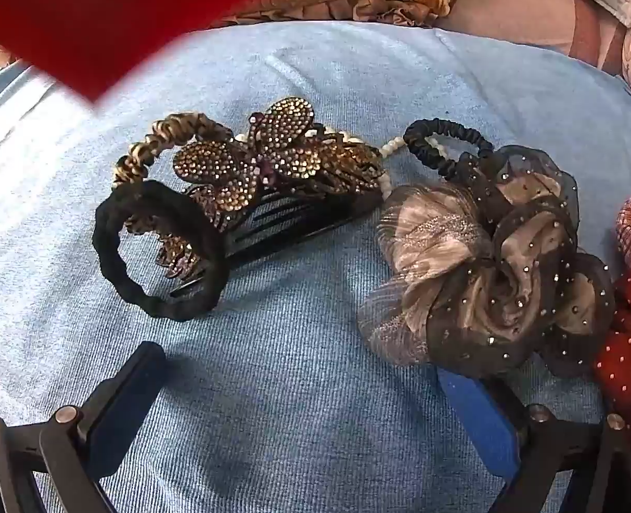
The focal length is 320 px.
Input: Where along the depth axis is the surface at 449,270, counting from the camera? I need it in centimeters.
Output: approx. 8.7 cm
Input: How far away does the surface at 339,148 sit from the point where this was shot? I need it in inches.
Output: approx. 4.6 in
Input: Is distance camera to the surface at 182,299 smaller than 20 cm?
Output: yes
